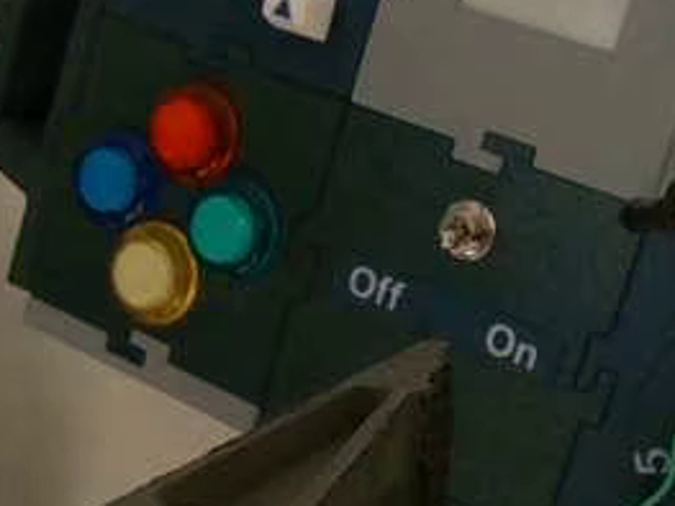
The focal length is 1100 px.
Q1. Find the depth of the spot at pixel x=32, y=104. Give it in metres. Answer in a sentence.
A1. I'd estimate 0.415 m.

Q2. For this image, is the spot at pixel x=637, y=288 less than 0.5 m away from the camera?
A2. Yes

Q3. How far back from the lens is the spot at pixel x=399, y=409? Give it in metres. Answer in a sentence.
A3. The depth is 0.115 m.

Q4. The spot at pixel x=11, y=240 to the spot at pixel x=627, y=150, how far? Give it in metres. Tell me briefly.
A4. Estimated: 0.329 m.

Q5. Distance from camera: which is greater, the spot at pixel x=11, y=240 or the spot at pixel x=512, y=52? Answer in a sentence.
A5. The spot at pixel x=11, y=240 is the farther one.

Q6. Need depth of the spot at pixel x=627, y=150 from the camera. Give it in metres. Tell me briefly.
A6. Looks like 0.291 m.

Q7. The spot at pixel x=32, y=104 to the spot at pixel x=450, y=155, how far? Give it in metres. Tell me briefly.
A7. Estimated: 0.170 m.

